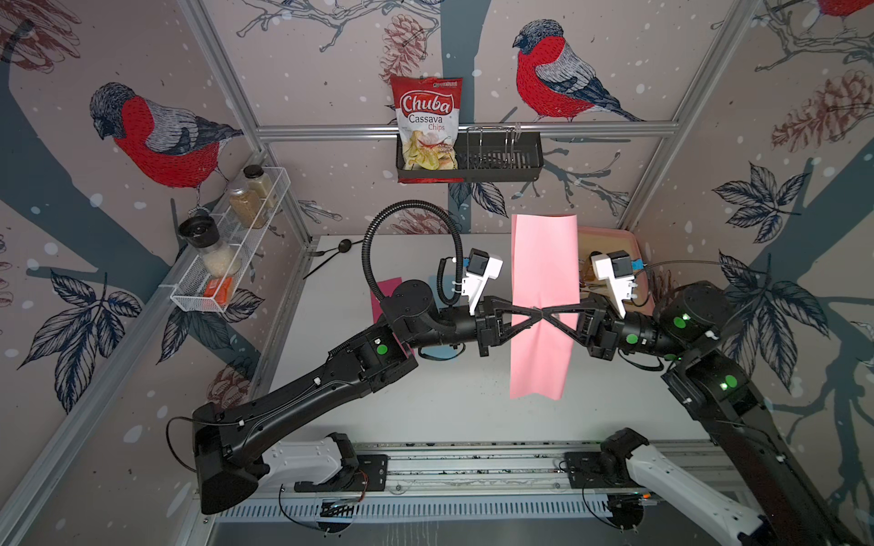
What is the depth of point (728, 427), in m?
0.408
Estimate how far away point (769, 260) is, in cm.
70.4
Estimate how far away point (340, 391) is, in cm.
44.3
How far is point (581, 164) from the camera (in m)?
1.098
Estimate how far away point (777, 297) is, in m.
0.692
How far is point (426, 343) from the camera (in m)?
0.498
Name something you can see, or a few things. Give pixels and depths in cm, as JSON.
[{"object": "Chuba cassava chips bag", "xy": [427, 110], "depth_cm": 83.2}]
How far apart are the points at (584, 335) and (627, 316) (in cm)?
6.7
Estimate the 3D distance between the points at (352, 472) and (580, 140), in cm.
105.9
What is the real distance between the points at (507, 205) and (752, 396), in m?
0.892
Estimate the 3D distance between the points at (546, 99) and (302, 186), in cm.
81.5
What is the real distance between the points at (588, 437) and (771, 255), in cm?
56.7
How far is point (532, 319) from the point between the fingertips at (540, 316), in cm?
1.3
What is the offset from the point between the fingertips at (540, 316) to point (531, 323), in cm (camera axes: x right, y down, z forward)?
-1.2, 1.0, 0.2
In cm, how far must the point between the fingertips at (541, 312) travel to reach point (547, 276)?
6.4
